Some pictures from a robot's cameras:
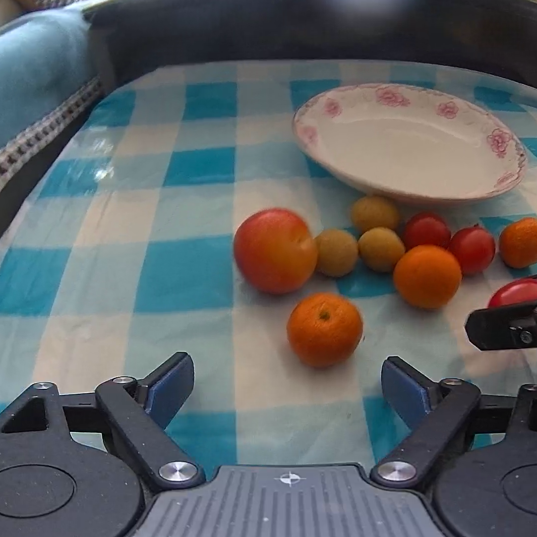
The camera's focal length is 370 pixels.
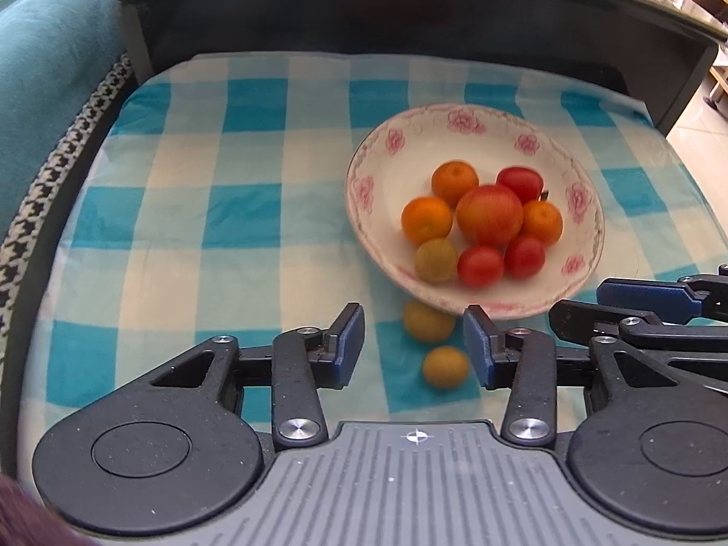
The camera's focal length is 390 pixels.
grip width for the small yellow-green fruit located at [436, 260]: 0.026 meters
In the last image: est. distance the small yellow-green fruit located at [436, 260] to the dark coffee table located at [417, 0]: 0.219 meters
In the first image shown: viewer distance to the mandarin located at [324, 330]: 0.156 meters
